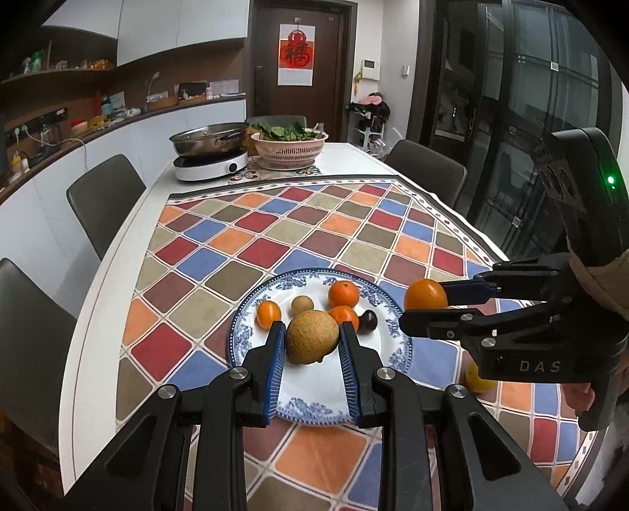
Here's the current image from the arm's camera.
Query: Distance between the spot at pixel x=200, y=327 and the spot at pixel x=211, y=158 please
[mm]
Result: 543
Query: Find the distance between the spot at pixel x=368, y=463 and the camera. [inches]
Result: 6.7
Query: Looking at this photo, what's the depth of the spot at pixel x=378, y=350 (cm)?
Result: 26.8
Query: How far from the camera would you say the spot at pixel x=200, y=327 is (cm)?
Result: 28.2
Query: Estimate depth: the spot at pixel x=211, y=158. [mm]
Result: 620
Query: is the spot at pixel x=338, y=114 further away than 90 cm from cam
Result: Yes
